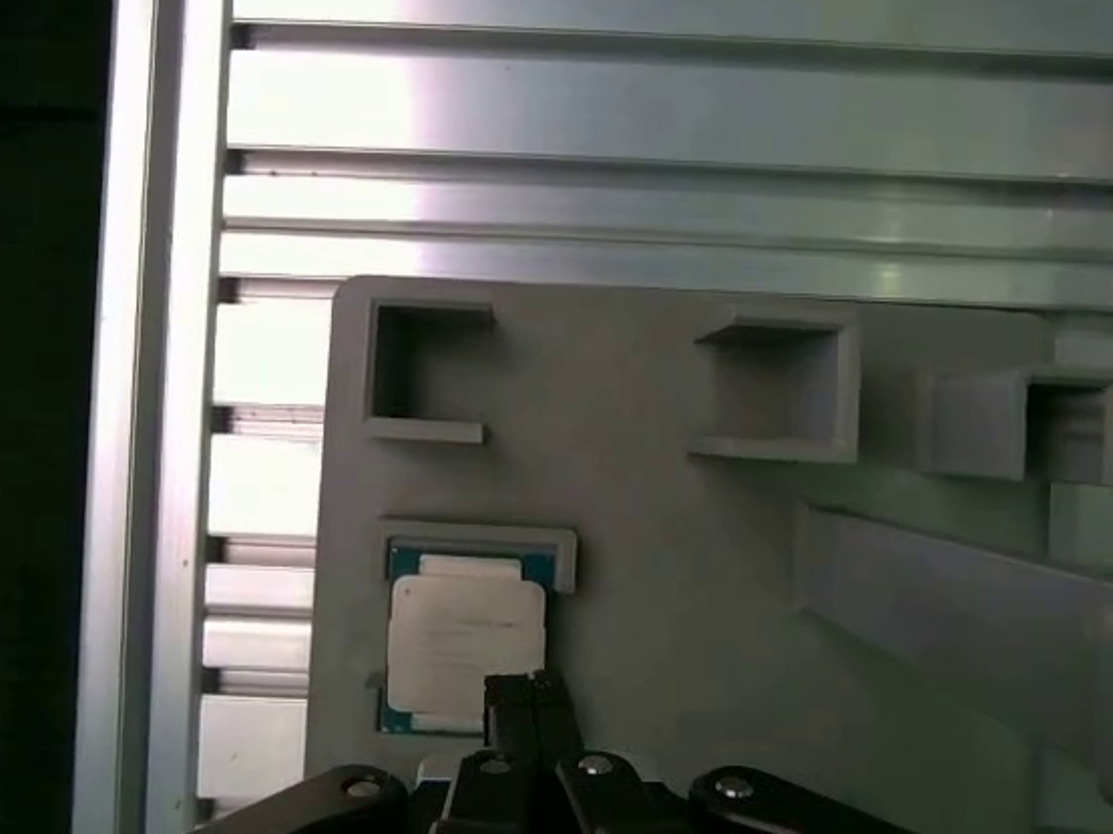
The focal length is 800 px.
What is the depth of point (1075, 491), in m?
0.242
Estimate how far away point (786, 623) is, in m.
0.236
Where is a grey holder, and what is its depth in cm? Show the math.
Position in the image: (991, 423)
Edge pixels: (1019, 478), (1026, 370)
Apparent size = sqrt((1026 - 1019)^2 + (478 - 370)^2) = 108 px
Actual size: about 2.7 cm
Distance from the camera = focal length * actual size / apparent size = 800 * 2.7 / 108 = 20.0 cm
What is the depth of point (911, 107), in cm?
24.7
